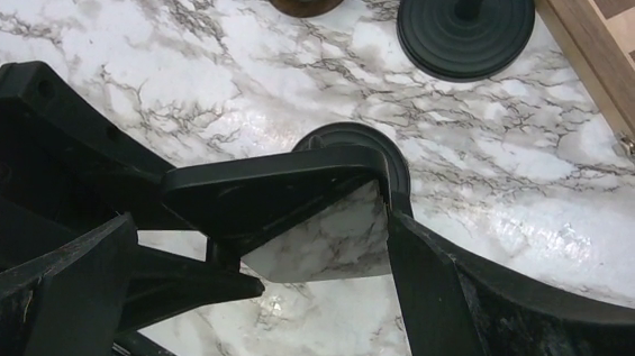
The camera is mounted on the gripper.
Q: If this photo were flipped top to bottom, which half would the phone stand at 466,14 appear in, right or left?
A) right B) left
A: A)
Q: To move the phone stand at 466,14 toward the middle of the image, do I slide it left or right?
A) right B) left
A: B)
